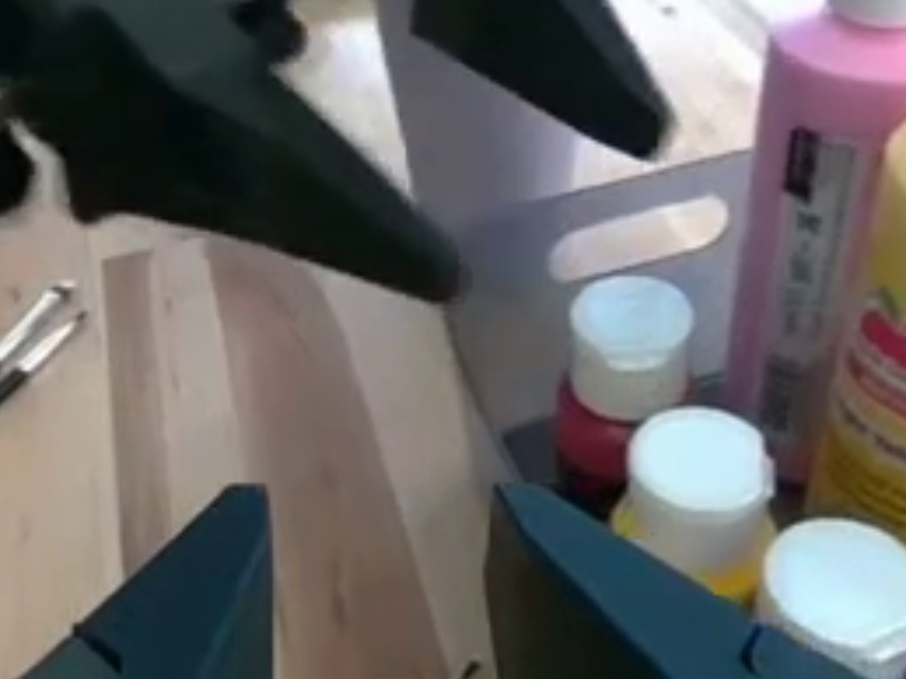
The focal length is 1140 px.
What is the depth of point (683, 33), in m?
0.55
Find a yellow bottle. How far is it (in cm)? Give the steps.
Pixel: (690, 516)
Endpoints: (628, 475), (768, 519)
Span in the image = √((768 − 628)² + (519 − 475)²) = 147 px
Physical span ≈ 2.7 cm
Depth = focal length × physical span ÷ span in the image = 1140 × 2.7 ÷ 147 = 20.9 cm
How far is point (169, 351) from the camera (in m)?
0.43
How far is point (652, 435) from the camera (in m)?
0.23
